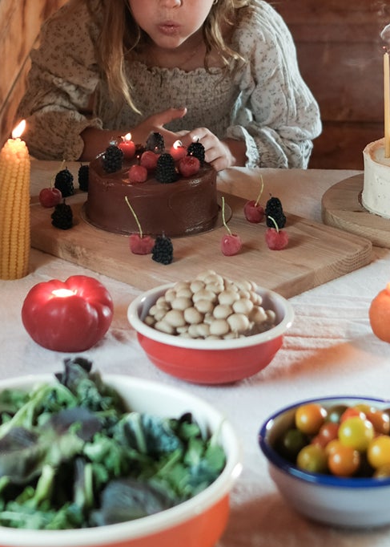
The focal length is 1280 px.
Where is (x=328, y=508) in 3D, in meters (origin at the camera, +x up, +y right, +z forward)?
(-0.18, 0.10, 0.98)

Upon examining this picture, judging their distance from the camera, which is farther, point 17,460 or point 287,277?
point 287,277

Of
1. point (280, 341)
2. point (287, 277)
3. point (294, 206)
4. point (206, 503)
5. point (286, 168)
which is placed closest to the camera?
point (206, 503)

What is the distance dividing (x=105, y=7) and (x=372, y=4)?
1.36 meters

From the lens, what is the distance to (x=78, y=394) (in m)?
1.03

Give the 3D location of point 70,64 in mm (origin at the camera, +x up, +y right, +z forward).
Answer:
(349, -207, 2153)

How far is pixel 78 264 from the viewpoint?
1535 mm

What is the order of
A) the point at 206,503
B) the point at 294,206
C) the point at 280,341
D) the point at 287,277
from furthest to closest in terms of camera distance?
the point at 294,206
the point at 287,277
the point at 280,341
the point at 206,503

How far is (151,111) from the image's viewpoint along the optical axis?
227cm

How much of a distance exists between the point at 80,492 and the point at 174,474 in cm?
8

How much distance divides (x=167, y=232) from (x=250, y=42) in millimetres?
790

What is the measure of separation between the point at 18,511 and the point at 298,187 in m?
1.01

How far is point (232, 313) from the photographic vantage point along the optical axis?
123 centimetres

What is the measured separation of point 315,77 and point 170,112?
1.46 metres

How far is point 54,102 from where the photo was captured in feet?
7.01

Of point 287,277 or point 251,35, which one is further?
point 251,35

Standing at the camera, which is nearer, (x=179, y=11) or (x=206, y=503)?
(x=206, y=503)

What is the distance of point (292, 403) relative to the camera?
3.93 ft

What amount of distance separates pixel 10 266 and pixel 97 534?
69 centimetres

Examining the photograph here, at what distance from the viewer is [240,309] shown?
1.23 m

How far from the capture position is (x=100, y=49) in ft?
7.05

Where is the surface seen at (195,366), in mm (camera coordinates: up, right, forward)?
(-87, 1, 1212)

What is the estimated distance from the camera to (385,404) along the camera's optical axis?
1.06 metres
